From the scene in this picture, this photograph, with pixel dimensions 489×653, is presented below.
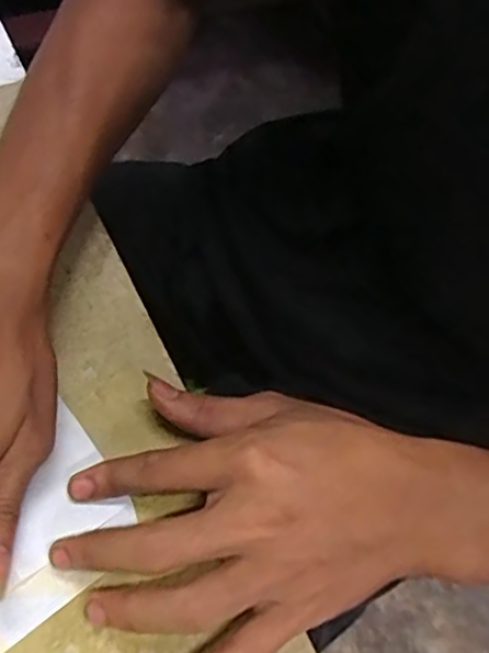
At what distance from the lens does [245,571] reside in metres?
0.275

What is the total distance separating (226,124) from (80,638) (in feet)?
4.685

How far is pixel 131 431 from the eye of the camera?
329mm

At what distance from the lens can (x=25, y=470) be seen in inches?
11.00

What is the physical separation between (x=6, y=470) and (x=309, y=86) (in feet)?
5.039

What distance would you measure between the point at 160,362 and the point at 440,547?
5.81 inches

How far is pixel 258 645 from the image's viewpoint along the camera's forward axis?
0.279m

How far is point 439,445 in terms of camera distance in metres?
0.321

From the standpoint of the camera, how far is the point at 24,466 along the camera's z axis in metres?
0.279

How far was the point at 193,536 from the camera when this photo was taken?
270 mm

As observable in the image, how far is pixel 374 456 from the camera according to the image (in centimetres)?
30.6

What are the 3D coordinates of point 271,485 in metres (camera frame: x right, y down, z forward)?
(0.007, 0.062, 0.283)

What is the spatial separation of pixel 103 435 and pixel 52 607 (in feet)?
0.256

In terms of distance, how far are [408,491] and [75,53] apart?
0.866 ft

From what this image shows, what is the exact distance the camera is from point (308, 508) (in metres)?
0.286

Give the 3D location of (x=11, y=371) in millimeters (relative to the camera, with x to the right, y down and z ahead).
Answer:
(-102, 19, 274)

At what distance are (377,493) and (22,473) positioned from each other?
0.150 m

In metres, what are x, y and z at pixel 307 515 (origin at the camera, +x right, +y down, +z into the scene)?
(0.021, 0.074, 0.285)
